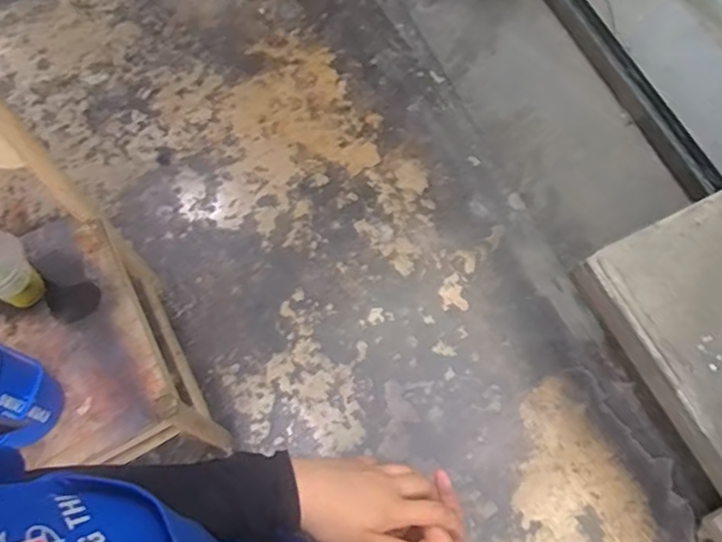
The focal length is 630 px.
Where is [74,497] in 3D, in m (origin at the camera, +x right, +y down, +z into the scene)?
(-0.139, 0.109, 0.306)

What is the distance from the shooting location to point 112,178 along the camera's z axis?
177.2 centimetres

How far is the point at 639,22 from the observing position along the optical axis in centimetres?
194.9

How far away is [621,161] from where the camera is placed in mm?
1829

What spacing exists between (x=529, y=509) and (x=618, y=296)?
56.6 centimetres

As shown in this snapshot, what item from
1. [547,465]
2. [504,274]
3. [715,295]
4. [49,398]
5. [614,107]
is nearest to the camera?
[49,398]

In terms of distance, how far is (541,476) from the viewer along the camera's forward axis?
146.8cm

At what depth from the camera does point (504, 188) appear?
1771 mm

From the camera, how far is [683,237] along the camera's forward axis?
1241mm

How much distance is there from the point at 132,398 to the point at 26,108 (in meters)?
1.175

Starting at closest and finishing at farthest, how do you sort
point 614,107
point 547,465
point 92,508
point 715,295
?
point 92,508, point 715,295, point 547,465, point 614,107

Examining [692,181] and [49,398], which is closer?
[49,398]

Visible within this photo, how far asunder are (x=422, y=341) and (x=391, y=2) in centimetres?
115.6

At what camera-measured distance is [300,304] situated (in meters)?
1.658

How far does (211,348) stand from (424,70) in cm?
104.6

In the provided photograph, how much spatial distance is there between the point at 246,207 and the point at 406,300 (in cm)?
51.7

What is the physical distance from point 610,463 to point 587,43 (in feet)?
4.022

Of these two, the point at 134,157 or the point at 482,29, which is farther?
the point at 482,29

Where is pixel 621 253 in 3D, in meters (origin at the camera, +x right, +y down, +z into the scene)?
(0.514, -0.035, 1.238)

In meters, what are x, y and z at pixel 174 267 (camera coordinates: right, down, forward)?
(-0.498, -0.010, 1.687)

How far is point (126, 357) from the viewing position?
1122 millimetres

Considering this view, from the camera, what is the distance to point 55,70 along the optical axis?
191.7cm

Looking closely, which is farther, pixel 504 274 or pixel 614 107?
pixel 614 107
